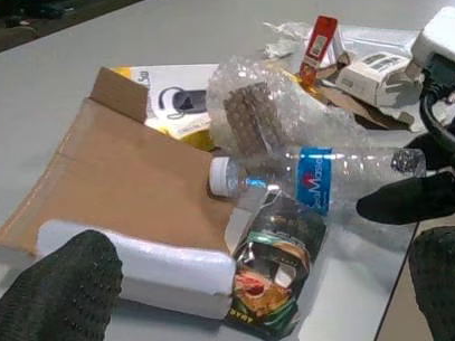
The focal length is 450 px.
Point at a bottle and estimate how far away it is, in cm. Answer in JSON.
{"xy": [324, 177], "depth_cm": 29.0}
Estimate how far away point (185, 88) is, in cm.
41.3
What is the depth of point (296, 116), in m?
0.31
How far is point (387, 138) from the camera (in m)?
0.42
